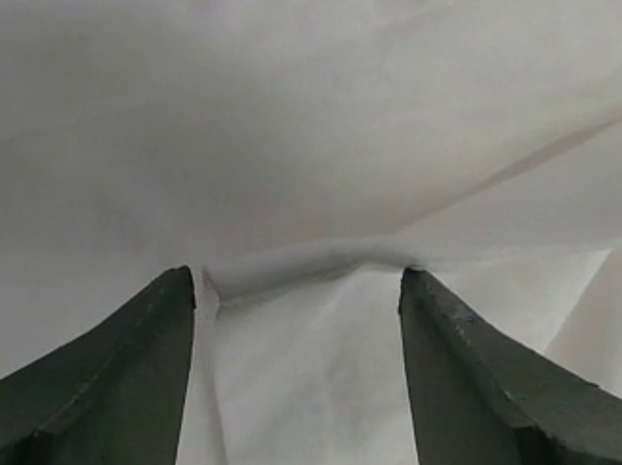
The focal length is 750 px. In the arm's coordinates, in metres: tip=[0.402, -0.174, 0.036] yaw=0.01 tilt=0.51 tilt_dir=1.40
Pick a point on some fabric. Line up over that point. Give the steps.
Fabric: at (525, 16)
Going straight down, the gripper lands at: (291, 259)
Gap right in the picture ≈ 0.047 m
Gap up in the picture ≈ 0.051 m
Picture right, in the arm's axes = (cos(yaw), sin(yaw)) = (cos(0.01), sin(0.01)) = (1.000, 0.010)
Picture up, in the arm's axes = (-sin(yaw), cos(yaw)) = (-0.010, 1.000)
Move = gap right × picture right + gap up × picture up = 0.047 × (1.000, 0.010) + 0.051 × (-0.010, 1.000) = (0.046, 0.051) m
Target = tip + move = (0.402, -0.174) + (0.046, 0.051) = (0.448, -0.123) m
Distance to move = √(0.046² + 0.051²) = 0.069 m
Lined up before moving (within 0.02 m)? 0.069 ≥ 0.02, so no
